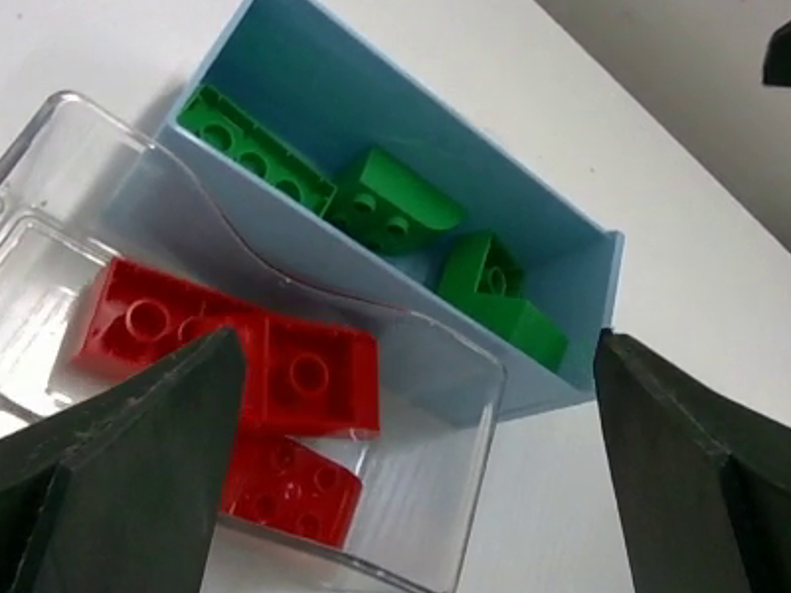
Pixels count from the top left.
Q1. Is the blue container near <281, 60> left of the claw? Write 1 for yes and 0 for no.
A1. 1

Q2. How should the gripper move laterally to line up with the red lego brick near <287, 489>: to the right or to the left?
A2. left

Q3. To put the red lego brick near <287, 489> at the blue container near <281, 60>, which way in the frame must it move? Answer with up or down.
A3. up

